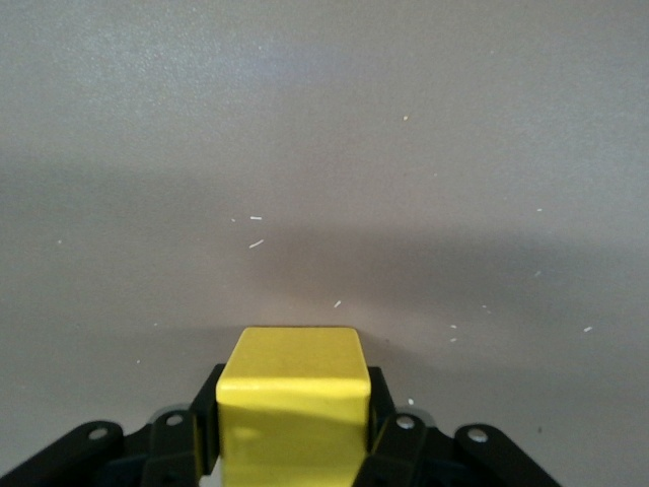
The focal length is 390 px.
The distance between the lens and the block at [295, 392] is 12.9 cm.
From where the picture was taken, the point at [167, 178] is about 15.6 cm away.
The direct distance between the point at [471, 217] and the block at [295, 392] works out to 9.5 cm.
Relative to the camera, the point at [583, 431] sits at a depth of 17.8 cm.
